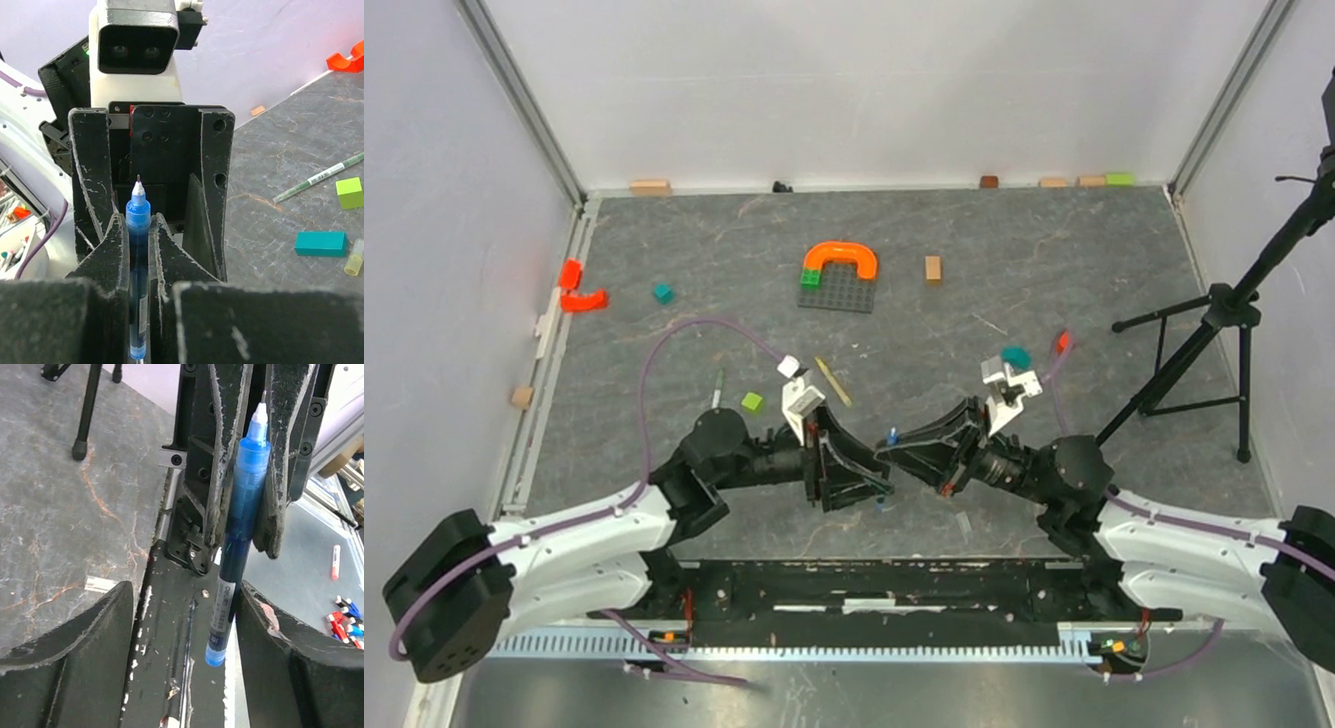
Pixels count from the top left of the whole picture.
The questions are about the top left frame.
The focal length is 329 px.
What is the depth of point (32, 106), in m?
0.368
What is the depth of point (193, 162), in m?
0.200
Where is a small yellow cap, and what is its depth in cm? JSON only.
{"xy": [355, 256], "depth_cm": 32.6}
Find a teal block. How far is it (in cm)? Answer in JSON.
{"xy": [320, 243], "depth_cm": 35.8}
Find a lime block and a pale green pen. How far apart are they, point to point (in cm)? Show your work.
Lime block: pixel (350, 192), depth: about 37.2 cm
Pale green pen: pixel (325, 175), depth: about 44.0 cm
Difference in the image plane: about 2.4 cm
Depth difference = 44.0 - 37.2 = 6.8 cm
Distance = sqrt(difference in the image plane^2 + depth difference^2) = sqrt(2.4^2 + 6.8^2) = 7.2 cm
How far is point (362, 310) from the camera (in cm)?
3.4
